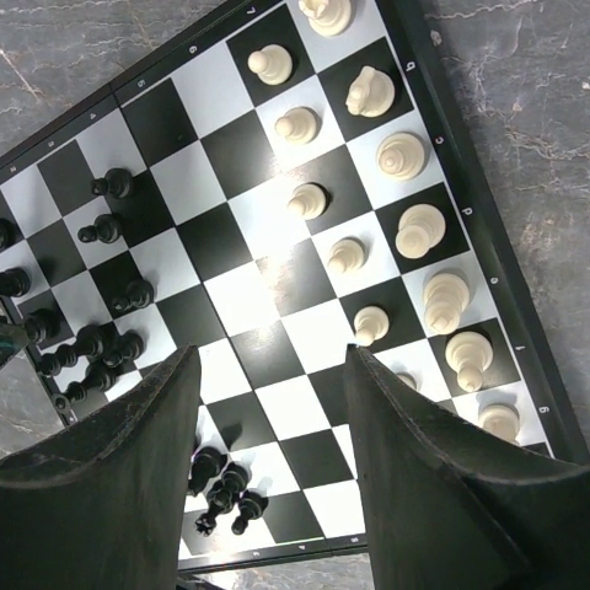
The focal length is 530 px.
If you pull the black pawn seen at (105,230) toward the centre of the photo, on which side of it are you, right or left? right
Seen from the wrist camera, if the arm fetches the black pawn and brings it back to the gripper's starting point, is the trip back a move to the left? no
